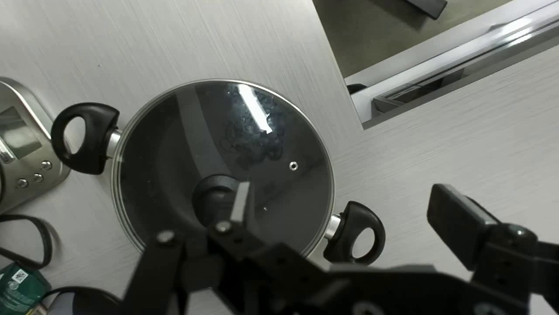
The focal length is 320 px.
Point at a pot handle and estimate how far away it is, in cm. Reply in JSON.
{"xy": [84, 161], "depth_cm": 35.6}
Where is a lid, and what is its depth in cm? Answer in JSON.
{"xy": [220, 128], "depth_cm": 33.9}
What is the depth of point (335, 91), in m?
0.425
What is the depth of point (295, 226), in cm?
35.6
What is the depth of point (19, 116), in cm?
42.5
